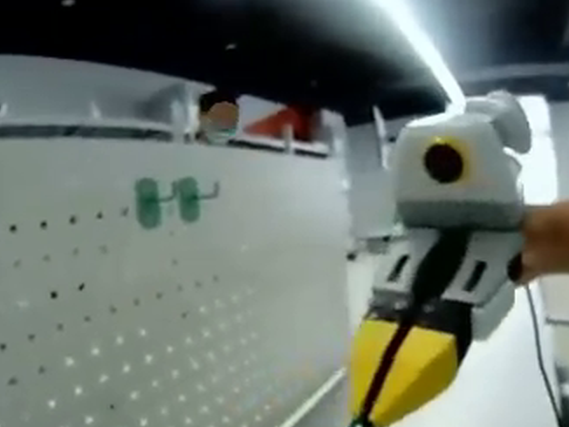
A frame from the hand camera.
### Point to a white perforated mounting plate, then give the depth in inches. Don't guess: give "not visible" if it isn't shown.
column 37, row 366, 8 inches

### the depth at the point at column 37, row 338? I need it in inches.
around 9 inches

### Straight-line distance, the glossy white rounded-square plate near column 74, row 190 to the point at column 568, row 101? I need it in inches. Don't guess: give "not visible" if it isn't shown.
not visible

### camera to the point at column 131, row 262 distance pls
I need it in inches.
around 12 inches

